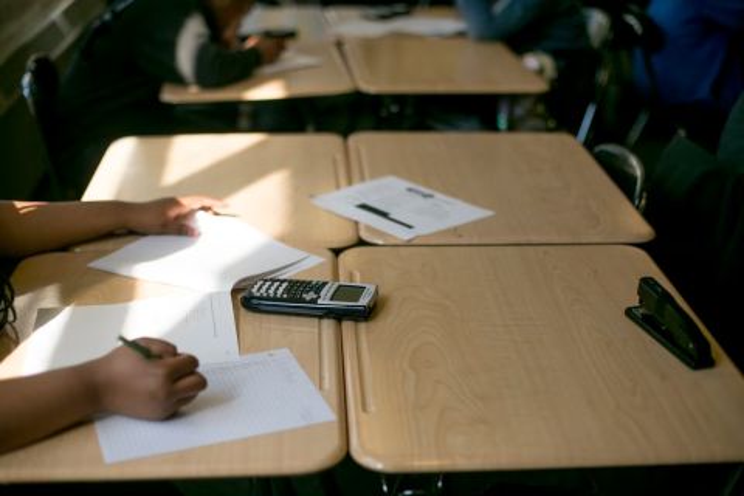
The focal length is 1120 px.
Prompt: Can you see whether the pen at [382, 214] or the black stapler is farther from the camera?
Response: It would be the pen.

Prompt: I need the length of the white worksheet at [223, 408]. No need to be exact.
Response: About 25 centimeters.

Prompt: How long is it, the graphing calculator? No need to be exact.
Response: It measures roughly 18 centimeters.

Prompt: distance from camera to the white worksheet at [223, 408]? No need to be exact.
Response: About 131 centimeters.

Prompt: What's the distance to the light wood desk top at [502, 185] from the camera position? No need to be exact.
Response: Around 189 centimeters.

